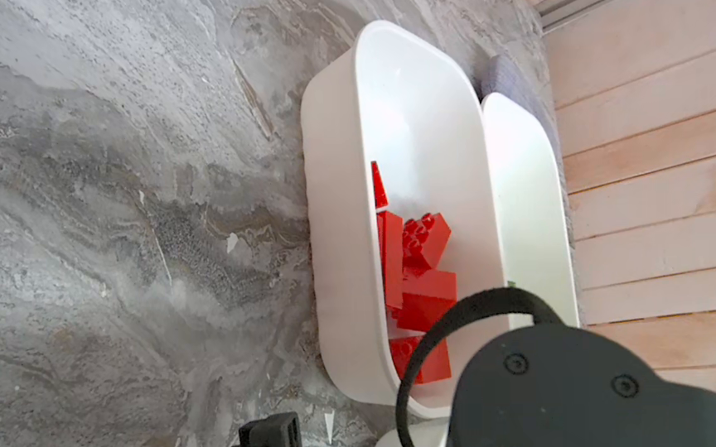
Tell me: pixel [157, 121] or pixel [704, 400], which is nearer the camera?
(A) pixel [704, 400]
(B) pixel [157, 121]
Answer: (A)
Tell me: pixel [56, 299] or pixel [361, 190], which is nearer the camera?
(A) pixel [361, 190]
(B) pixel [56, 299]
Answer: (B)
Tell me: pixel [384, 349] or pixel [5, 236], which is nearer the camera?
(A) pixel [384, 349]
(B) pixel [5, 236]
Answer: (B)
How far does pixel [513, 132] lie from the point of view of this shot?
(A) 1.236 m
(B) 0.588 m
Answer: (B)
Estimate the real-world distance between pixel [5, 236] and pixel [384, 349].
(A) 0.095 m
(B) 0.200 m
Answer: (B)
